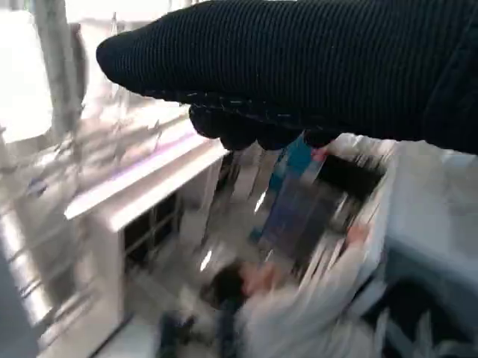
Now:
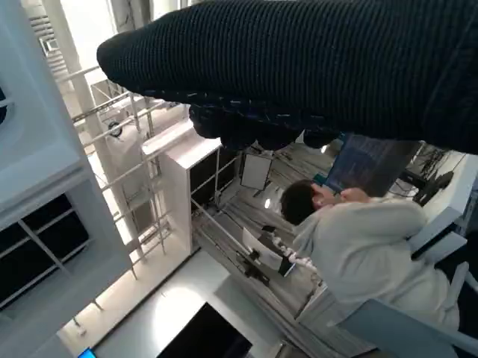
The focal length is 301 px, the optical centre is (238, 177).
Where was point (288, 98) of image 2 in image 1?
on the gripper
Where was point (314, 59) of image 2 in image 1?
on the gripper
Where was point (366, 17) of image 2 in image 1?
on the gripper
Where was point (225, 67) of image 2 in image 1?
on the gripper
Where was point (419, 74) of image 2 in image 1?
on the gripper
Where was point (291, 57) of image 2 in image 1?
on the gripper
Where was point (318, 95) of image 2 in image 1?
on the gripper
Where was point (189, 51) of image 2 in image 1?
on the gripper
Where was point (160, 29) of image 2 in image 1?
on the gripper
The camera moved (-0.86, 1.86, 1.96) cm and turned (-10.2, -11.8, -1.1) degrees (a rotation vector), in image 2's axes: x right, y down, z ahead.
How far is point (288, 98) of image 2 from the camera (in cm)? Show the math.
Same point in image 1: it moves with the camera, so can't triangulate
Estimated depth ≈ 6.6 cm
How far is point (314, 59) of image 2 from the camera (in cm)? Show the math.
Same point in image 1: it moves with the camera, so can't triangulate
Estimated depth ≈ 6.0 cm
